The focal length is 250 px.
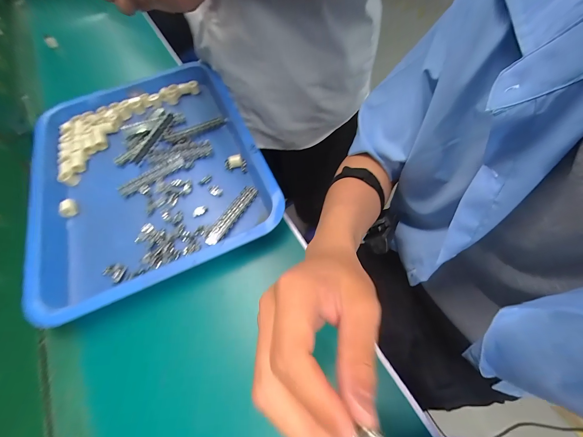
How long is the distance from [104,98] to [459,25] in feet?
1.92

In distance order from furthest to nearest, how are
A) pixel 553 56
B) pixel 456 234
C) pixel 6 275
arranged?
1. pixel 6 275
2. pixel 456 234
3. pixel 553 56

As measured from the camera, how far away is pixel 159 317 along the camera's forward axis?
339 millimetres

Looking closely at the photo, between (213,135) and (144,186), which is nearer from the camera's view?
(144,186)

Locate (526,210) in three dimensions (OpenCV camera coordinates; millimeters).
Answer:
(205, -7, 215)

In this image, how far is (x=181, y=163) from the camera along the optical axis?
414mm

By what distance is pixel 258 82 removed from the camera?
415 mm

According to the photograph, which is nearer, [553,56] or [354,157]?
[553,56]

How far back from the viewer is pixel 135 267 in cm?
34.2

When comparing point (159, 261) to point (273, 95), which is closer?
point (159, 261)

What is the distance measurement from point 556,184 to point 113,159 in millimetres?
575

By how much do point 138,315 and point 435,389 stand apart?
0.48m

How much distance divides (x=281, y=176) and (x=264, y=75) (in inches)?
11.42

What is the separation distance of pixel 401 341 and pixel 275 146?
1.496ft

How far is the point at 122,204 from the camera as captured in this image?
0.38 metres

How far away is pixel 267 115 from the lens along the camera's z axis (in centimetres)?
47.5

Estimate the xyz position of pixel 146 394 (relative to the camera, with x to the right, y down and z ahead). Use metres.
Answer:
(-0.173, 0.209, 0.293)

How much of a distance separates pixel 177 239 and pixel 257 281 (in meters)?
0.13

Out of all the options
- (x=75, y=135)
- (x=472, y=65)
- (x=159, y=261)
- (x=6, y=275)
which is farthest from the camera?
(x=75, y=135)

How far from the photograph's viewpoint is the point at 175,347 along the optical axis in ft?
1.09

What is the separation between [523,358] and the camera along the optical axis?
0.907ft

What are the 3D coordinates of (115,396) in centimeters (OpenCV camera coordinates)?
(-20.2, 20.4, 28.3)

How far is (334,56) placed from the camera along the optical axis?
39.6 cm
